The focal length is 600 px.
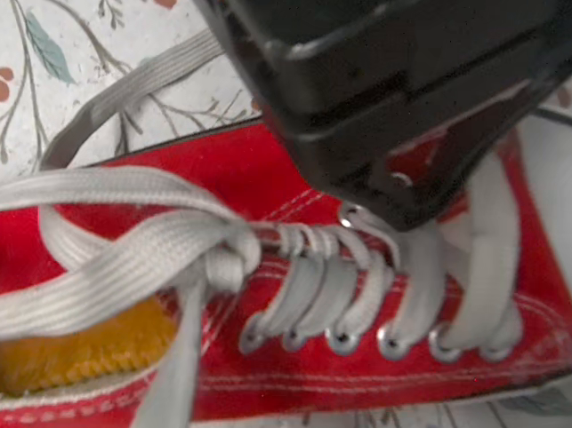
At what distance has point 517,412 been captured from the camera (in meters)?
0.226

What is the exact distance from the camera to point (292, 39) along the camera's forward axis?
0.289 ft

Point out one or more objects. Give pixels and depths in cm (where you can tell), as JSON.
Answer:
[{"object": "red canvas high-top sneaker", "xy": [332, 386], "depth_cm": 15.3}, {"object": "yellow fuzzy insole", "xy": [73, 352]}]

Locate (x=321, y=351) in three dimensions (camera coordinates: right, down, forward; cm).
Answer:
(0.6, 2.9, 15.0)

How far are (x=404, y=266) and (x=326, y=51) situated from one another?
3.24 inches

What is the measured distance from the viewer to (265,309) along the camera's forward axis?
140 millimetres

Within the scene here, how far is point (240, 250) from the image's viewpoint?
13.2 centimetres

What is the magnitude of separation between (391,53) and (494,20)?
0.78 inches

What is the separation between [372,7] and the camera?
0.295 feet

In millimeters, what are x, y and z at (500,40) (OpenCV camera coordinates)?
(35, -28, 109)

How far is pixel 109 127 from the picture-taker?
194 millimetres

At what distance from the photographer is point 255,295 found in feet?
0.455

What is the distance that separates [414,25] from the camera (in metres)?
0.095

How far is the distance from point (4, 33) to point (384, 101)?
0.143 meters
